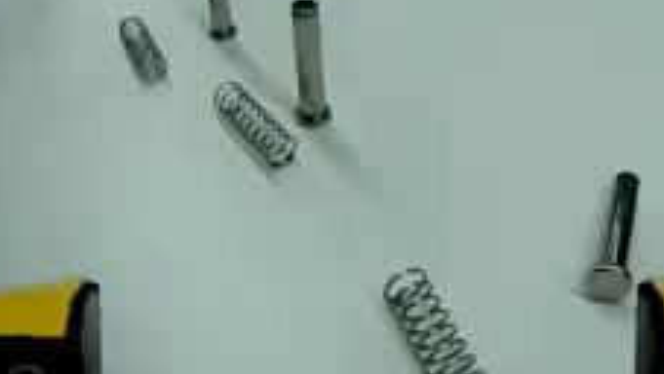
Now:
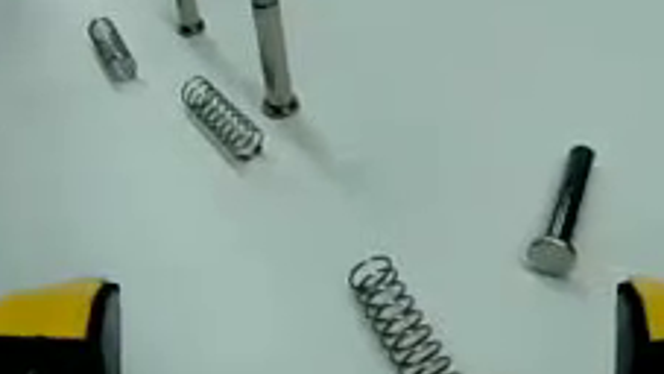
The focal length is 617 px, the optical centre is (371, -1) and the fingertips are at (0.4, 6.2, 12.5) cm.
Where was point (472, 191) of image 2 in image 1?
[507, 207]
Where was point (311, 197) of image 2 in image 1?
[340, 206]
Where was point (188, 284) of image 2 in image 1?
[208, 288]
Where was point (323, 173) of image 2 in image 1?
[351, 183]
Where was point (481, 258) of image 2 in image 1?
[523, 276]
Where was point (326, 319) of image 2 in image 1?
[356, 330]
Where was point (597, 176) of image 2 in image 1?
[640, 201]
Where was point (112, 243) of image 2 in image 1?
[134, 244]
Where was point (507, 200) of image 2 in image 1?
[542, 217]
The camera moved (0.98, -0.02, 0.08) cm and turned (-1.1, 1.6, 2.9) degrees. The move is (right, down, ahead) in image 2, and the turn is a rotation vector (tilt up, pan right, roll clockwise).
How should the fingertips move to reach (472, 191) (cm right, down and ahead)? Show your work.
In image 1: (507, 207)
Lens distortion: too large to triangulate
Depth ~ 22.3 cm
Right of the camera ~ 3.8 cm
Down from the camera ~ 7.3 cm
Offset = (right, down, depth) - fingertips = (3.8, 7.3, 22.3) - (0.4, 6.2, 12.5) = (3.4, 1.1, 9.8) cm
Is that point where the fingertips would close? no
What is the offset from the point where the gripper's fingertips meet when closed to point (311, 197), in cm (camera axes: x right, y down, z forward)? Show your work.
In image 1: (340, 206)
Lens distortion: too large to triangulate
Depth ~ 22.5 cm
Right of the camera ~ -2.3 cm
Down from the camera ~ 7.5 cm
Offset = (right, down, depth) - fingertips = (-2.3, 7.5, 22.5) - (0.4, 6.2, 12.5) = (-2.7, 1.3, 10.0) cm
Is that point where the fingertips would close? no
